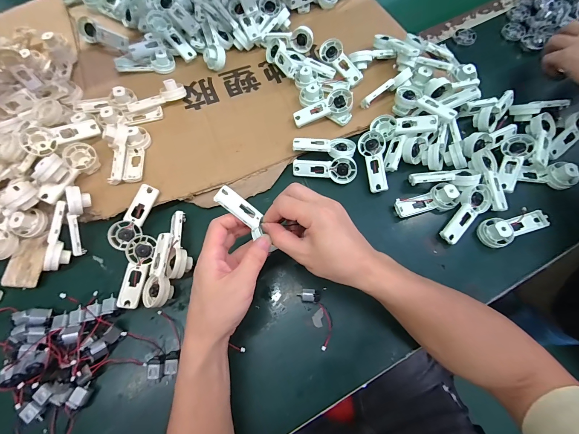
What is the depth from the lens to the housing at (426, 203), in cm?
39.0
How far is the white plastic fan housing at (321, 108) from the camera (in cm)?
43.0
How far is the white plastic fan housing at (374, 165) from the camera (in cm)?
41.5
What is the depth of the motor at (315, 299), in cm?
34.7
